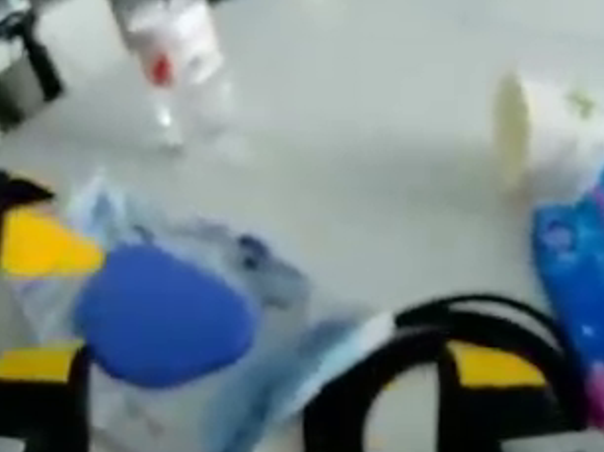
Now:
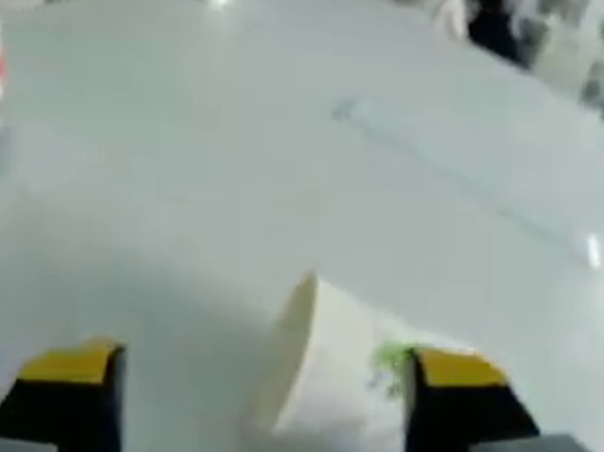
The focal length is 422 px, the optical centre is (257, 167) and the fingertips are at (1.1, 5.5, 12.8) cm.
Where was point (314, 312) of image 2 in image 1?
[524, 91]
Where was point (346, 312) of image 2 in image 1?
[538, 83]
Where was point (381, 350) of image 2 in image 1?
[568, 98]
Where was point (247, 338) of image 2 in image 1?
[478, 165]
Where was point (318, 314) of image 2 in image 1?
[527, 92]
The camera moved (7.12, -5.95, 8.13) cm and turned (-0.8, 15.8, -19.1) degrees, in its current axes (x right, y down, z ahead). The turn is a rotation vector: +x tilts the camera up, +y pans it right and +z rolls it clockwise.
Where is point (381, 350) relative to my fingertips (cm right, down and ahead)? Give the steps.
Same point in image 1: (568, 98)
Lens distortion: large, but it mostly cancels out here
Corrected for the turn = (568, 98) rotated by (0.8, -15.8, 19.1) degrees = (422, 175)
Parallax in y = 175 - 350 = -175 px
Pixels from centre = 175 - 167 = 8 px
Depth = (focal length * move down - pixels from centre * move ahead) / parallax = (422 * (-5.95) - 8 * 8.13) / (-175) = (-2510.9 - 65.04) / (-175) = -2575.94 / (-175) = 14.7 cm
Right of the camera: about 4.8 cm
Down from the camera: about 7.1 cm
From the fingertips = (right, down, depth) - fingertips = (4.8, 7.1, 14.7) - (1.1, 5.5, 12.8) = (3.7, 1.6, 1.9) cm
Between the fingers? no
